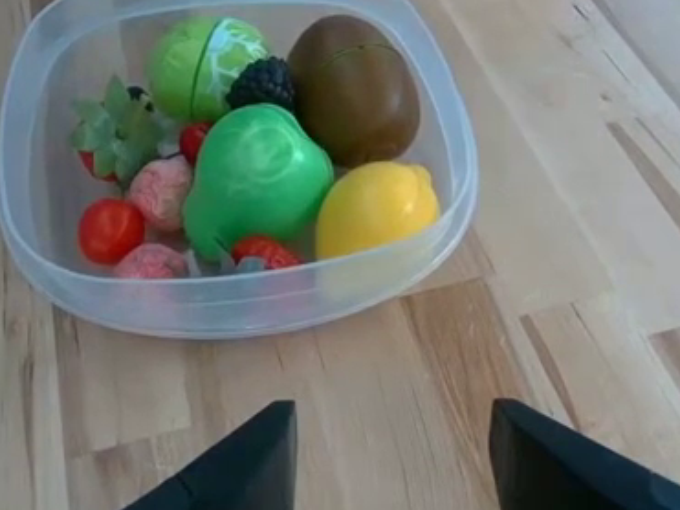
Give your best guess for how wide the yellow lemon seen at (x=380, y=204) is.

around 2.9 centimeters

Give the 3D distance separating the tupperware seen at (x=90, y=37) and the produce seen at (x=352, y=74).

around 11.7 centimeters

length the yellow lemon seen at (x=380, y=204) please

around 4.4 centimeters

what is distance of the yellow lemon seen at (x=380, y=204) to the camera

around 20.6 centimeters

